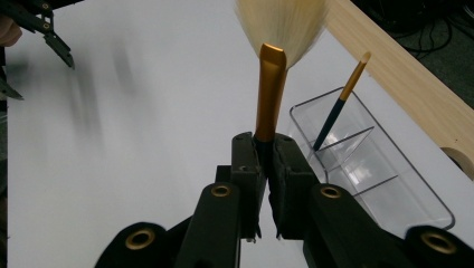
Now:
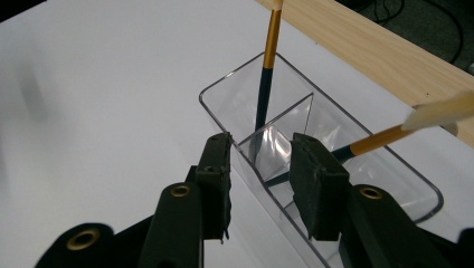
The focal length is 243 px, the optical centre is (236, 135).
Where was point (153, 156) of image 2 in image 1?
[221, 142]
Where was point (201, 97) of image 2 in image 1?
[291, 112]
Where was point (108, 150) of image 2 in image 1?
[185, 129]
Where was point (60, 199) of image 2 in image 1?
[143, 159]
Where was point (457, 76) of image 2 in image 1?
out of view
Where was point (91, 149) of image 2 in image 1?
[170, 125]
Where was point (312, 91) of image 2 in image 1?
[373, 125]
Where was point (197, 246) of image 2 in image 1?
on the gripper
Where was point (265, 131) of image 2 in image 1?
[334, 146]
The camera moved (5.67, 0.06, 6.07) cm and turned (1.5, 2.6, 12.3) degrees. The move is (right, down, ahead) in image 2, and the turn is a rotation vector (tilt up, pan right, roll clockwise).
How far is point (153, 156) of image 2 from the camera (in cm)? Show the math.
Match in image 1: (221, 142)
Lens distortion: small
With the camera's turn undone = (221, 142) rotated by (-1.5, -2.6, -12.3) degrees = (212, 153)
Shift in x = 212 - 153 = 59 px
Pixels from centre = 212 - 236 = -24 px
Depth = (focal length * move right - pixels from centre * move ahead) / shift = (243 * 5.67 - (-24) * 6.07) / 59 = (1377.81 - (-145.68)) / 59 = 1523.49 / 59 = 25.8 cm
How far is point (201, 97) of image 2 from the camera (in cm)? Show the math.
Match in image 1: (291, 112)
Lens distortion: small
With the camera's turn undone = (291, 112) rotated by (-1.5, -2.6, -12.3) degrees = (274, 109)
Shift in x = 274 - 201 = 73 px
Pixels from centre = 274 - 236 = 38 px
Depth = (focal length * move right - pixels from centre * move ahead) / shift = (243 * 5.67 - 38 * 6.07) / 73 = (1377.81 - 230.66) / 73 = 1147.15 / 73 = 15.7 cm
